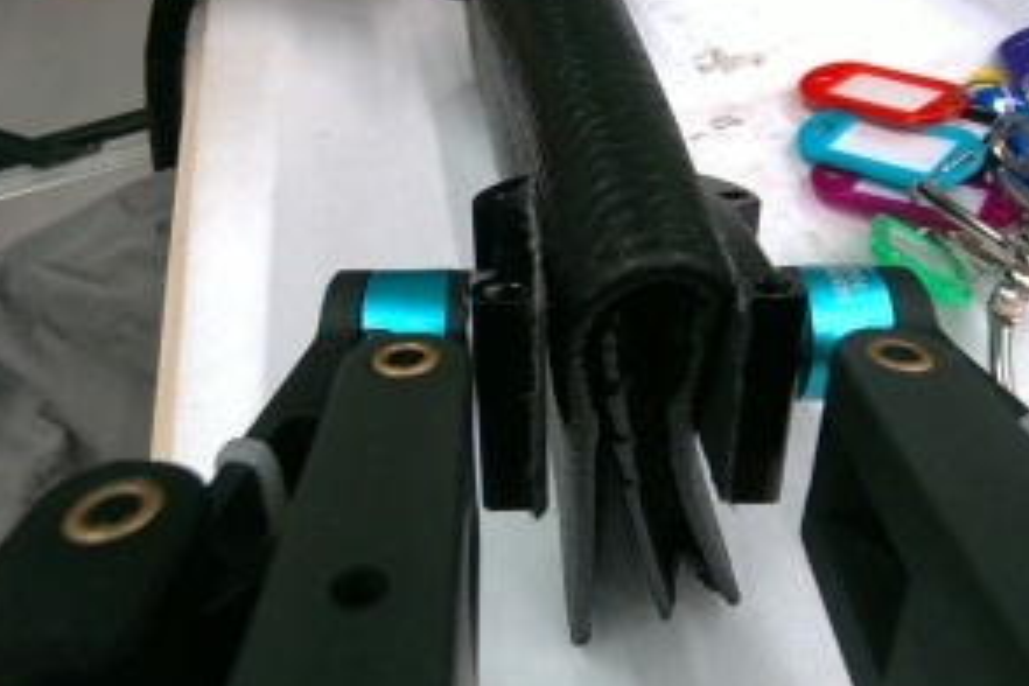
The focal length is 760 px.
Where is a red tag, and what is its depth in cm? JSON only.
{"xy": [897, 99], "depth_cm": 19.8}
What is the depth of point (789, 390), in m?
0.086
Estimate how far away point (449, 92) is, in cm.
25.6
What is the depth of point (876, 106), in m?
0.199
